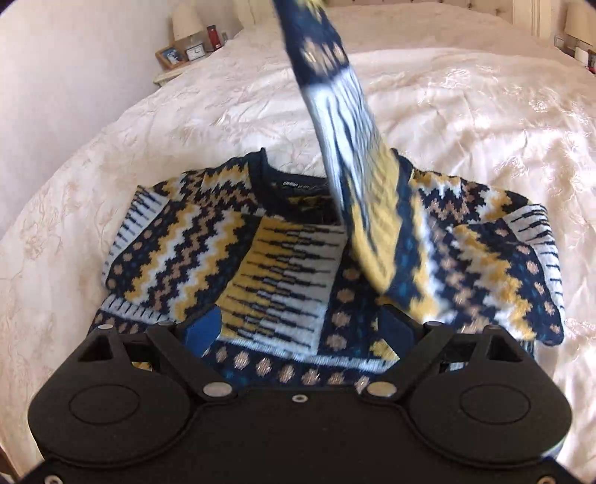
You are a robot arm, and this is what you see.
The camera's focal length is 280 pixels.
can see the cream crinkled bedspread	yep
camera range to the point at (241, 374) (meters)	0.177
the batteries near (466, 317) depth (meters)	no batteries in this image
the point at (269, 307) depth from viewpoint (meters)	0.202
